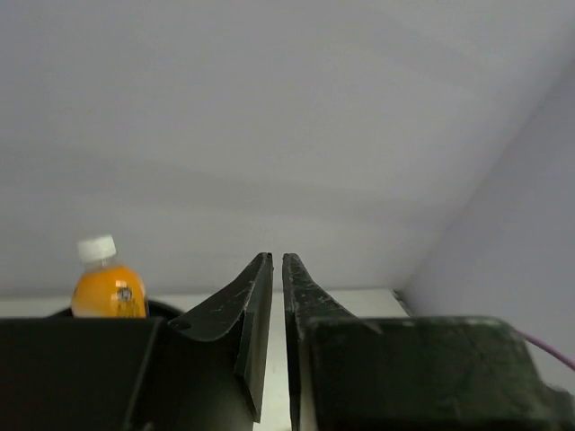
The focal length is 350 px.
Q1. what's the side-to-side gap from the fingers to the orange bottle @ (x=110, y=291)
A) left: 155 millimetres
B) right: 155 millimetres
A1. A

